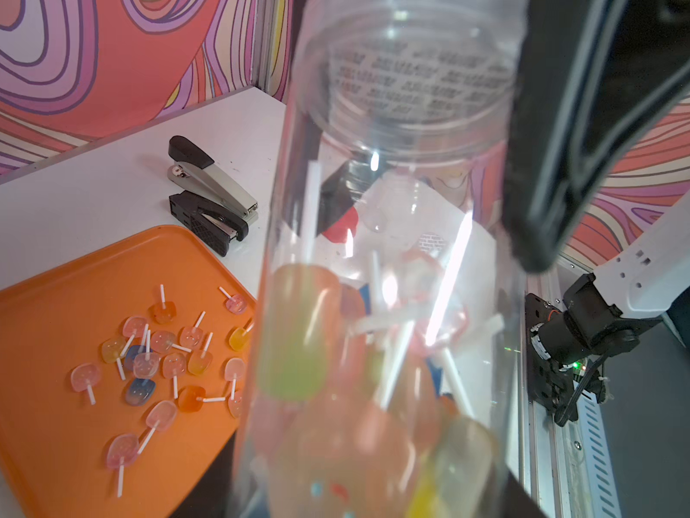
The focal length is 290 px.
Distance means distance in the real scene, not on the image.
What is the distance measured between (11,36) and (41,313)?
31.2cm

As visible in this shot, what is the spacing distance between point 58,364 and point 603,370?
0.738m

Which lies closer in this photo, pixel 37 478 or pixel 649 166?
pixel 37 478

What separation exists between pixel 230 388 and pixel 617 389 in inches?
23.39

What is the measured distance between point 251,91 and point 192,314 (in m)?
0.566

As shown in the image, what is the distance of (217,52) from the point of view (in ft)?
1.979

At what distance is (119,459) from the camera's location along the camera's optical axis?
0.240 meters

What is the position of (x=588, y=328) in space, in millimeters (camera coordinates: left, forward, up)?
(-315, 381, -84)

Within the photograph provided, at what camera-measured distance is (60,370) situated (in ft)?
0.858

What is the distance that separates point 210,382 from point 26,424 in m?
0.138

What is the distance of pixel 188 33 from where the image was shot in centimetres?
52.4

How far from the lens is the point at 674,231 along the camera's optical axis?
0.968ft

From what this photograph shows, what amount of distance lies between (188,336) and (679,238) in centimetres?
51.1

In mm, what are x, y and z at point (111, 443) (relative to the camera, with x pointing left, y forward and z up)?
(199, 245, -147)

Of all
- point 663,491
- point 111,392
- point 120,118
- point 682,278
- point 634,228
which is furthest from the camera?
point 634,228

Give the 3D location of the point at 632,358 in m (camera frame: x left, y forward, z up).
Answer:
(-0.524, 0.539, -0.169)

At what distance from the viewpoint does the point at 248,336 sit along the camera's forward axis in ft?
1.094

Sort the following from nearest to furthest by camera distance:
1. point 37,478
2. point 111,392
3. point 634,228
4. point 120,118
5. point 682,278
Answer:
point 37,478
point 111,392
point 682,278
point 120,118
point 634,228

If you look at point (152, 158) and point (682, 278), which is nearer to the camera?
point (682, 278)

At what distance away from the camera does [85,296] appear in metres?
0.305

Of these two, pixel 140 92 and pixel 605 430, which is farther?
pixel 140 92

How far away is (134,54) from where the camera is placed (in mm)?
458

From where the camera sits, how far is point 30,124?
38.3 centimetres
